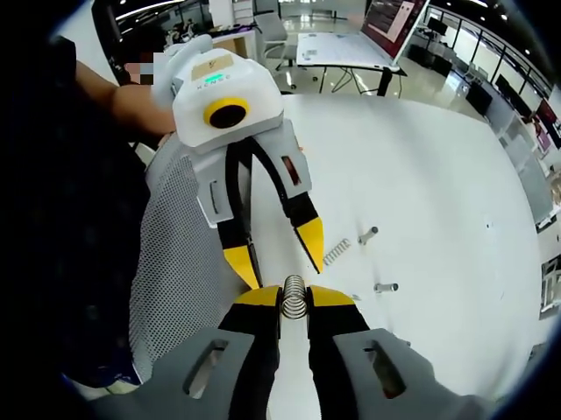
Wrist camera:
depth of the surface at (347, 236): 296 millimetres
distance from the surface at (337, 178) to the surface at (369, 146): 128 millimetres
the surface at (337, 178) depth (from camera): 348 millimetres
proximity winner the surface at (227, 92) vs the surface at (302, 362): the surface at (227, 92)
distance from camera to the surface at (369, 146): 383 millimetres
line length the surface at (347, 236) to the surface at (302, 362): 222 millimetres
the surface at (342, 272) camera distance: 271 millimetres
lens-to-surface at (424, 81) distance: 2179 millimetres
